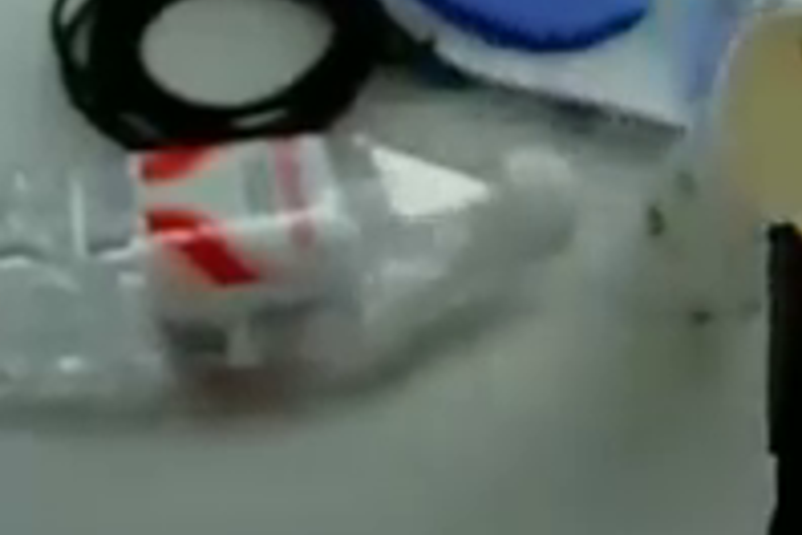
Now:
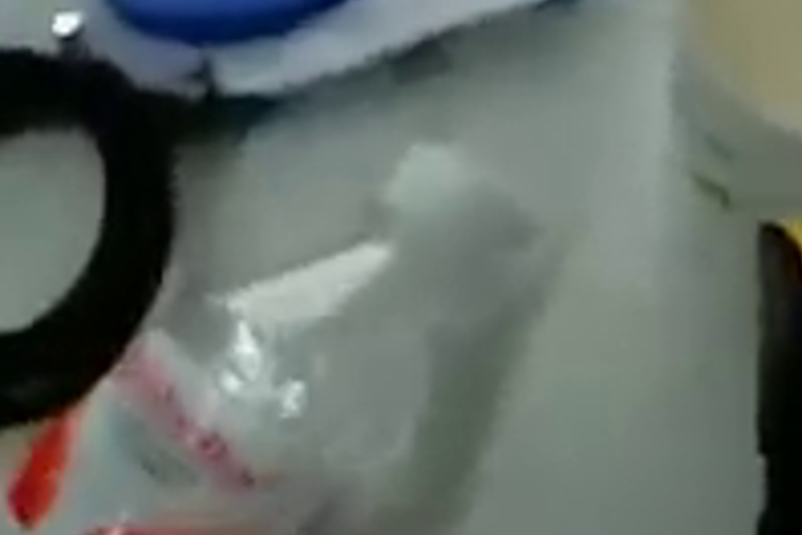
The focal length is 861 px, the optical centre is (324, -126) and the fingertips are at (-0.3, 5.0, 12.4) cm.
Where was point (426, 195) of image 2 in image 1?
[534, 176]
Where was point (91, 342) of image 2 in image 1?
[250, 131]
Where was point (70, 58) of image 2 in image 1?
out of view
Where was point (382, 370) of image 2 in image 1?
[429, 246]
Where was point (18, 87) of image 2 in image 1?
out of view
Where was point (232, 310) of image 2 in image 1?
[369, 153]
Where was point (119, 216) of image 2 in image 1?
[317, 79]
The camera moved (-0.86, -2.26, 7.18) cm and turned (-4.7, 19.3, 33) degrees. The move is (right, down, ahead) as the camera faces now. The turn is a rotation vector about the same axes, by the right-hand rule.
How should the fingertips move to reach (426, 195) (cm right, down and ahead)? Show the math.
Same point in image 1: (534, 176)
Lens distortion: large, but it mostly cancels out here
Corrected for the turn = (534, 176) rotated by (4.7, -19.3, -33) degrees = (356, 17)
Parallax in y = 17 − 195 = -178 px
Pixels from centre = 17 − (-126) = 143 px
Depth = (focal length × move down − pixels from centre × move ahead) ÷ parallax = (861 × (-2.26) − 143 × 7.18) ÷ (-178) = (-1945.86 − 1026.74) ÷ (-178) = -2972.6 ÷ (-178) = 16.7 cm
Right of the camera ≈ 2.1 cm
Down from the camera ≈ 6.6 cm
From the fingertips = (right, down, depth) − fingertips = (2.1, 6.6, 16.7) − (-0.3, 5.0, 12.4) = (2.4, 1.6, 4.3) cm
Between the fingers? no
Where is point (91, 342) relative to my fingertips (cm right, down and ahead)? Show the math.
Same point in image 1: (250, 131)
Lens distortion: too large to triangulate
Depth by eye ≈ 17.0 cm
Right of the camera ≈ -5.3 cm
Down from the camera ≈ 10.7 cm
From the fingertips = (right, down, depth) − fingertips = (-5.3, 10.7, 17.0) − (-0.3, 5.0, 12.4) = (-5.0, 5.7, 4.6) cm
Between the fingers? no
